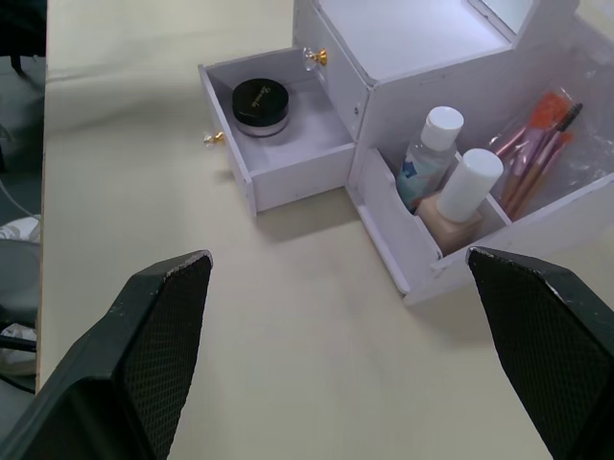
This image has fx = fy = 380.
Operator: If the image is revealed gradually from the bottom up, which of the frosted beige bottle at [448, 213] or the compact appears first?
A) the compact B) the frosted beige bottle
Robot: B) the frosted beige bottle
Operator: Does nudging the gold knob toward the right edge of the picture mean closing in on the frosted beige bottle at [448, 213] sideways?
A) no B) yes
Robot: B) yes
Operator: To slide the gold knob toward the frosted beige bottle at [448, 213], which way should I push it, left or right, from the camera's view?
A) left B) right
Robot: B) right
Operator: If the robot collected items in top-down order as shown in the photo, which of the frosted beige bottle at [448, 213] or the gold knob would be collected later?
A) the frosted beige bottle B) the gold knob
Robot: A) the frosted beige bottle
